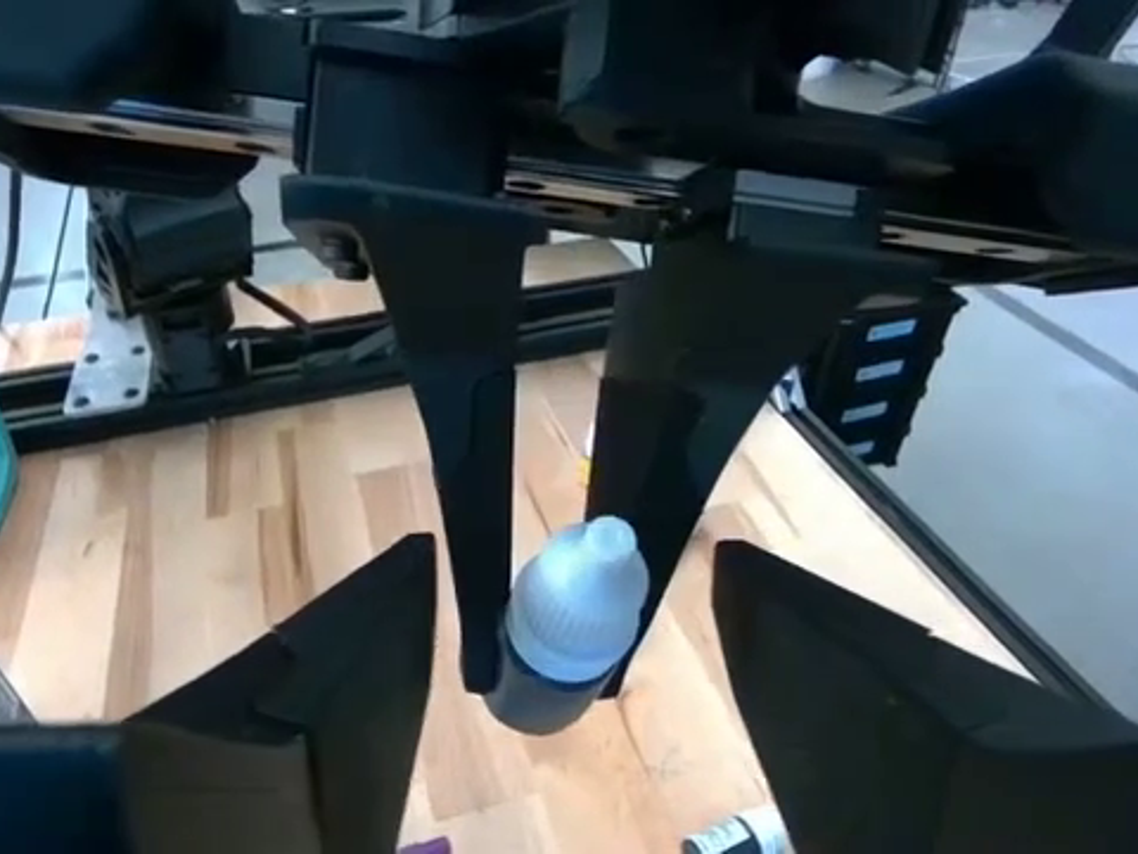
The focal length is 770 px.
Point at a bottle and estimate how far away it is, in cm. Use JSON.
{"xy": [572, 620], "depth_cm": 9.6}
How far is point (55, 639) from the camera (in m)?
0.372
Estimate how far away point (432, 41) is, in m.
0.092
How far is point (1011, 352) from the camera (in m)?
2.045
